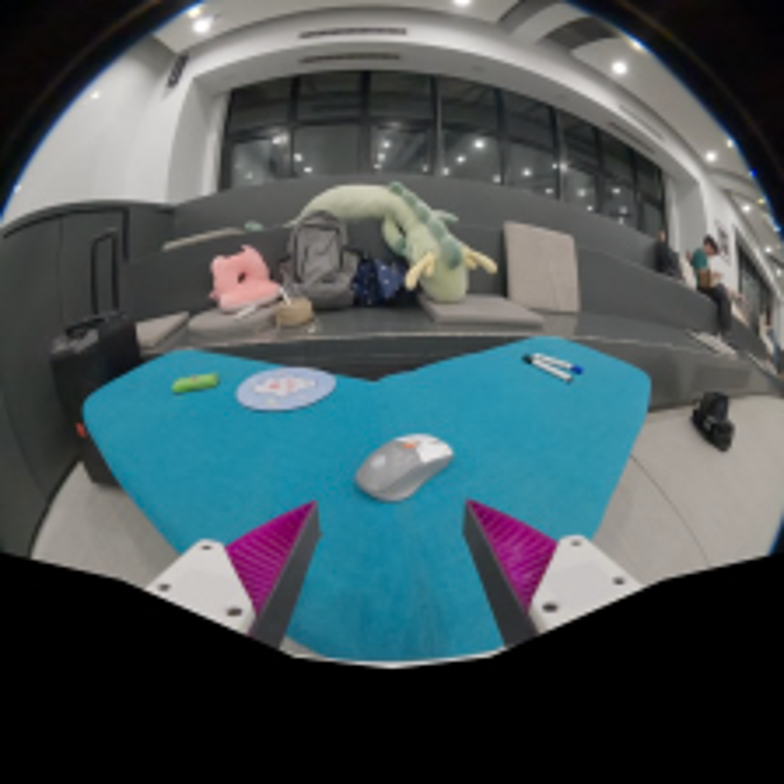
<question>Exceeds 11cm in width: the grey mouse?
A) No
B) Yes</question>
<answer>A</answer>
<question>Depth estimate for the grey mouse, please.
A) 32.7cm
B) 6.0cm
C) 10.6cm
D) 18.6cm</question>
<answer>A</answer>
